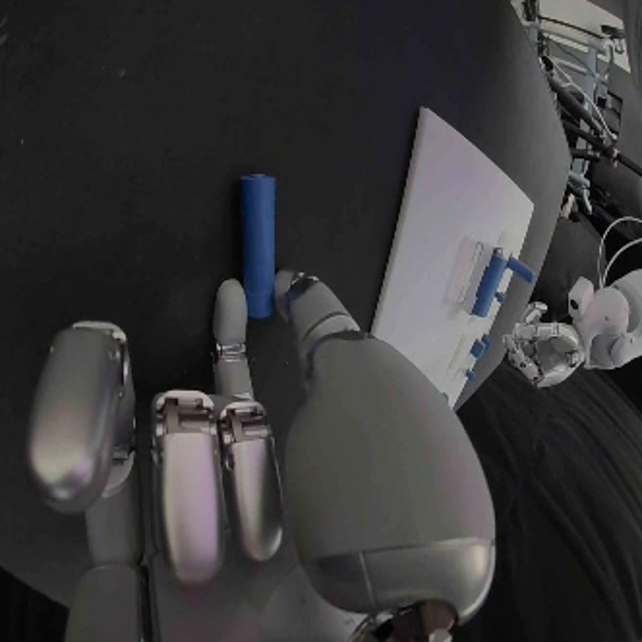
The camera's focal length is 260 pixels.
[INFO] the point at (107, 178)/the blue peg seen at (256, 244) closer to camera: point at (107, 178)
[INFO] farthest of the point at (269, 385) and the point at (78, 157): point at (269, 385)
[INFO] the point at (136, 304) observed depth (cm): 9.3
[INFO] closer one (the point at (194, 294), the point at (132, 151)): point at (132, 151)
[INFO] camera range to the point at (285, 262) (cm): 13.2
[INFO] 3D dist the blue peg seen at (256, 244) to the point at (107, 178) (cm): 6.3
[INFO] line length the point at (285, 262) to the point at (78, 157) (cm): 9.9
